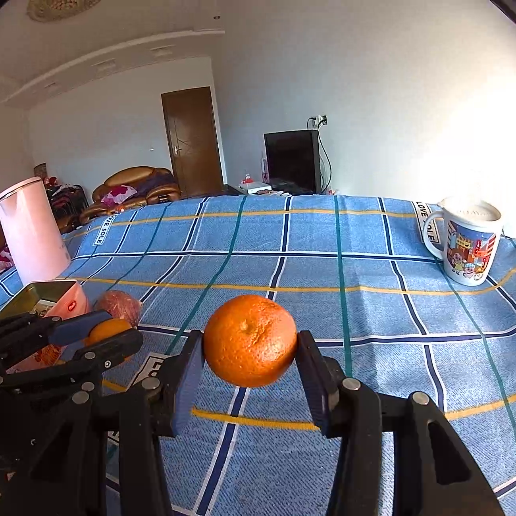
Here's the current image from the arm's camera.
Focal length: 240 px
<question>Ignore everything else; how wide is the small orange citrus fruit located at <251, 332>? I need it in cm.</question>
<answer>4.2 centimetres.</answer>
<question>If you stretched a string from the small orange citrus fruit located at <251, 332> straight to the tall pink kettle located at <39, 253>, how long would it be? I need it in cm.</question>
<answer>49.3 centimetres.</answer>
